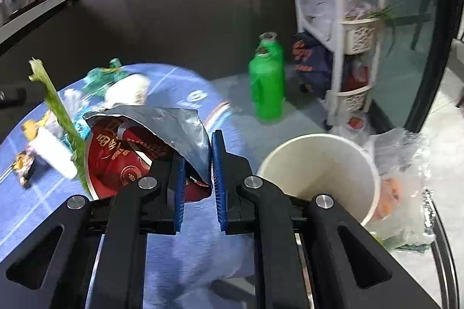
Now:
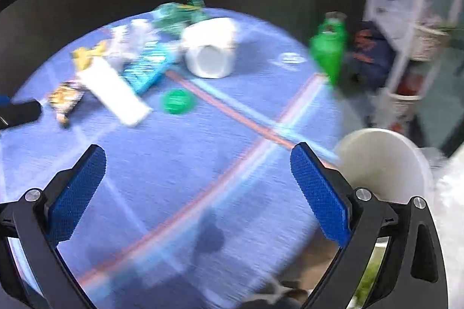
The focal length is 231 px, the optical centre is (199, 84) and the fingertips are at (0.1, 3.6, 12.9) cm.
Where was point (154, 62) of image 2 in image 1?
[84, 125]
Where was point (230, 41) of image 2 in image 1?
[139, 94]
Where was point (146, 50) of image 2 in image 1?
[77, 115]
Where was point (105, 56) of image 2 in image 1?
[47, 125]
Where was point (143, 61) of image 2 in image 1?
[77, 125]
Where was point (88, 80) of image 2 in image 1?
[36, 147]
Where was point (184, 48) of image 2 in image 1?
[103, 109]
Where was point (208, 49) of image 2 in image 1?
[118, 106]
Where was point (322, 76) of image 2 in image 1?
[224, 106]
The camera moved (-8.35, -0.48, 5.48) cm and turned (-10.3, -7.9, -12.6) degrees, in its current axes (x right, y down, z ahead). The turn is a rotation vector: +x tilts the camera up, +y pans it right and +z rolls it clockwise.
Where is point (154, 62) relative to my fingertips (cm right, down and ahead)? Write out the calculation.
In image 1: (84, 125)
Lens distortion: too large to triangulate
Estimated depth ≈ 31.8 cm
Right of the camera = (x - centre x) × depth / focal length = (154 - 199) × 31.8 / 231 = -6.2 cm
Down from the camera = (y - centre y) × depth / focal length = (62 - 84) × 31.8 / 231 = -3.0 cm
Offset = (right, down, depth) - fingertips = (-6.2, -3.0, 31.8) - (0.1, 3.6, 12.9) = (-6.3, -6.6, 18.9) cm
Between the fingers? no
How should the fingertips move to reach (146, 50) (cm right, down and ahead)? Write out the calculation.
In image 1: (77, 115)
Lens distortion: too large to triangulate
Estimated depth ≈ 33.9 cm
Right of the camera ≈ -8.0 cm
Down from the camera ≈ -5.1 cm
Offset = (right, down, depth) - fingertips = (-8.0, -5.1, 33.9) - (0.1, 3.6, 12.9) = (-8.1, -8.7, 21.0) cm
Between the fingers? no
